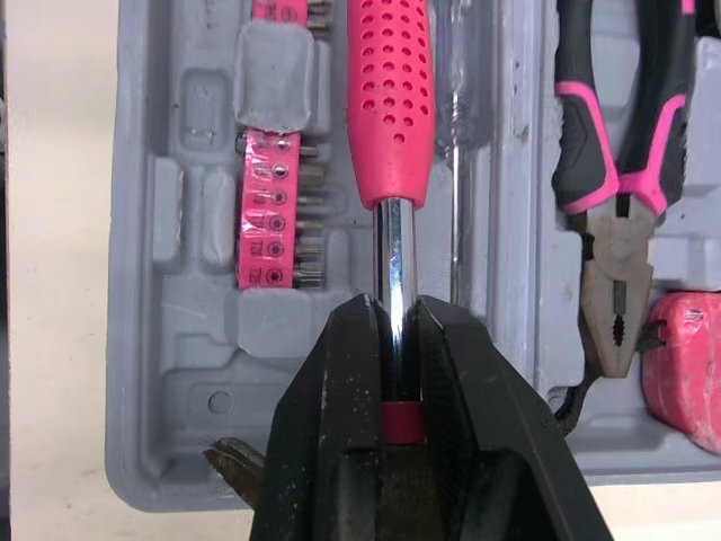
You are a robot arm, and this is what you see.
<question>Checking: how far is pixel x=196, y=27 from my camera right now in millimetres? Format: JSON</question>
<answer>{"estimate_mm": 136}</answer>
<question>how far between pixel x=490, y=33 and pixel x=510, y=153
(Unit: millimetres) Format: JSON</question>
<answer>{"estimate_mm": 40}</answer>
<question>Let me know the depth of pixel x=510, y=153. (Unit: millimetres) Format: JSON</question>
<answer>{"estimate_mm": 141}</answer>
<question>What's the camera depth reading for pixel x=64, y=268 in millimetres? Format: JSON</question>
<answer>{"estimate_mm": 135}</answer>
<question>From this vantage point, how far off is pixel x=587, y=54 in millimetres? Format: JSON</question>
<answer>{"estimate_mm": 147}</answer>
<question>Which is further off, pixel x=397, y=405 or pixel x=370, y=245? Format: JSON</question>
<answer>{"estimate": "pixel x=370, y=245"}</answer>
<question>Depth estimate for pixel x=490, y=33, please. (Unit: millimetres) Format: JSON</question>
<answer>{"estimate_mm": 141}</answer>
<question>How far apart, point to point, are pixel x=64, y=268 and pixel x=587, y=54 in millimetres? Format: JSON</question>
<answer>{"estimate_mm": 183}</answer>
